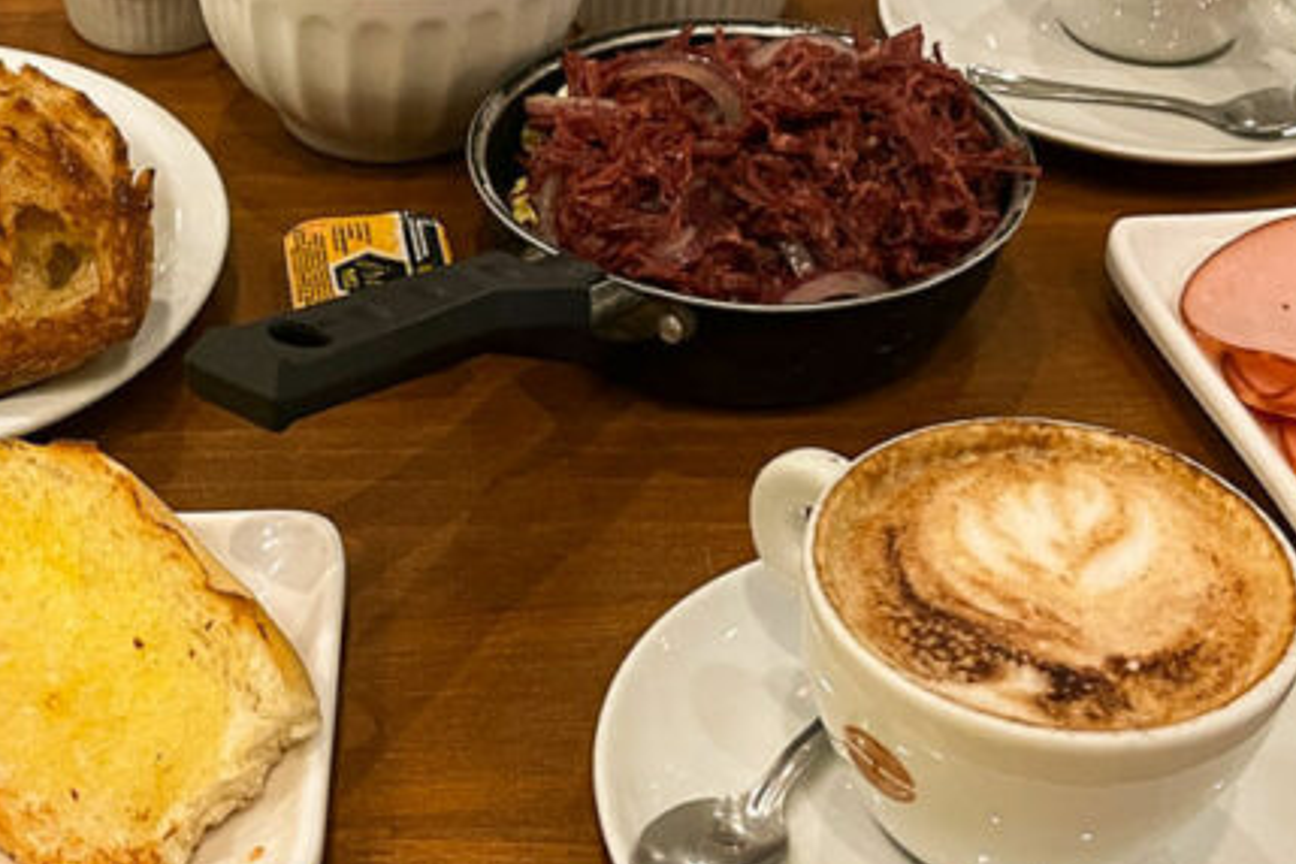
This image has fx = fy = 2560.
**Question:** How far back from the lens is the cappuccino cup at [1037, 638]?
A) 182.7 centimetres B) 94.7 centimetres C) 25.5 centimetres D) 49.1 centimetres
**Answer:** D) 49.1 centimetres

